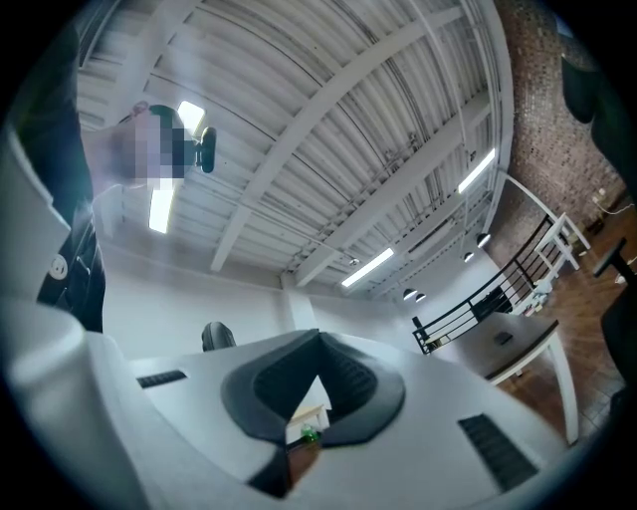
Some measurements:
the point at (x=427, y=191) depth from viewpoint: 263.4 cm
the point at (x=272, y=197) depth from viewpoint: 190.4 cm
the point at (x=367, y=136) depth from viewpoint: 162.5 cm
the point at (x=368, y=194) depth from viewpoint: 232.6 cm
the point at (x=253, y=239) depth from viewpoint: 232.6 cm
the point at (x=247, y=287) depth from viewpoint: 255.7 cm
